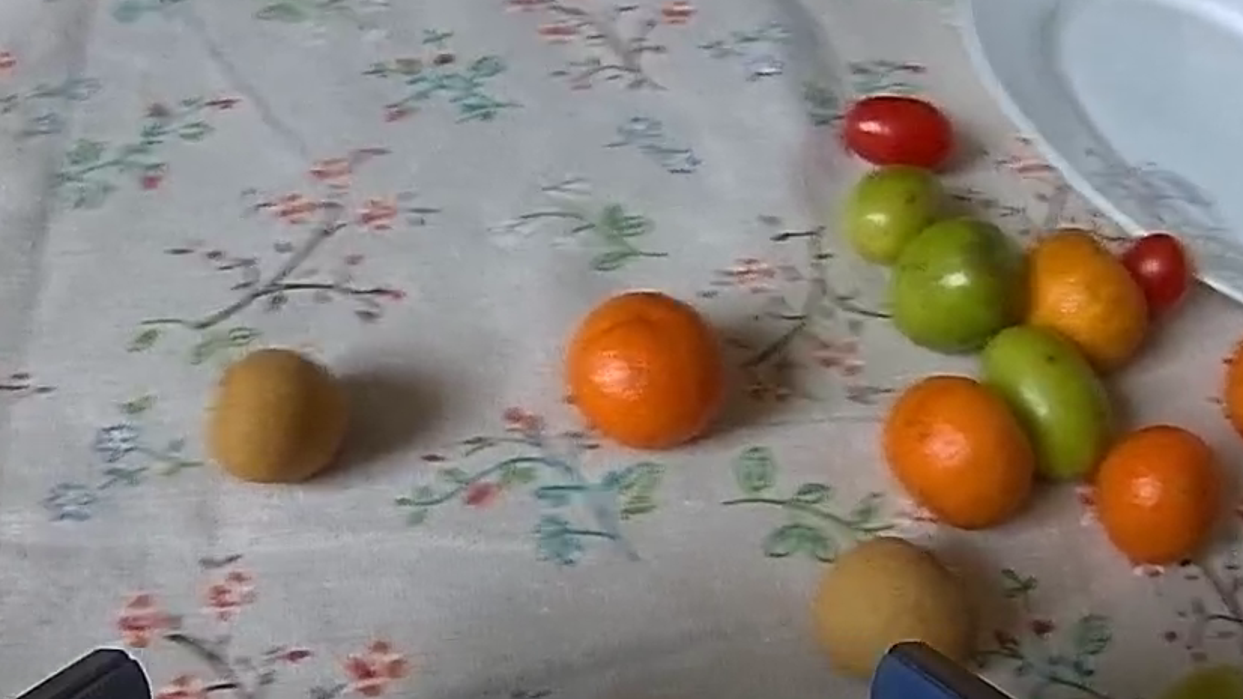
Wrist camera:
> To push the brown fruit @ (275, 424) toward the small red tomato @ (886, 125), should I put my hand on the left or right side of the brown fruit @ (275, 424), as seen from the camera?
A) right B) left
B
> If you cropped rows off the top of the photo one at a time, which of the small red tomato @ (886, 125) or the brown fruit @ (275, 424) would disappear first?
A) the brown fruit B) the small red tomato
B
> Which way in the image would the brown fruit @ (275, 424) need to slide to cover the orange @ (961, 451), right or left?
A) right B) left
A
